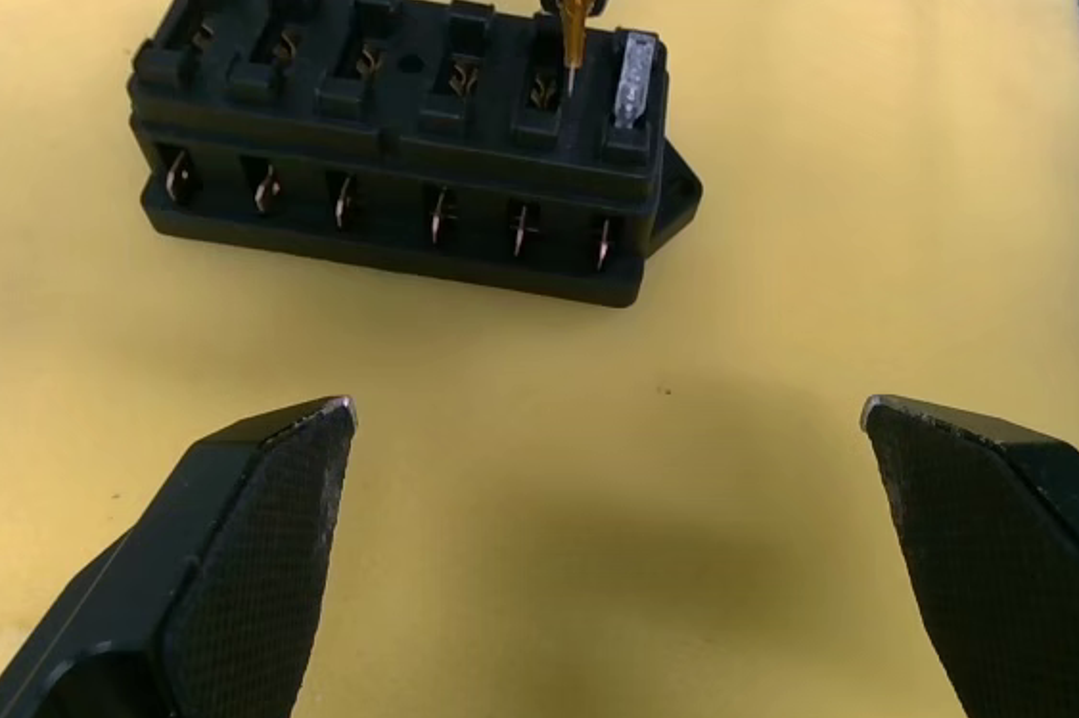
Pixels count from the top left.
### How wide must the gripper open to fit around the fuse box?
Probably around 48 mm.

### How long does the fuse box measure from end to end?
It's about 100 mm long.

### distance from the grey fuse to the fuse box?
Just about 40 mm.

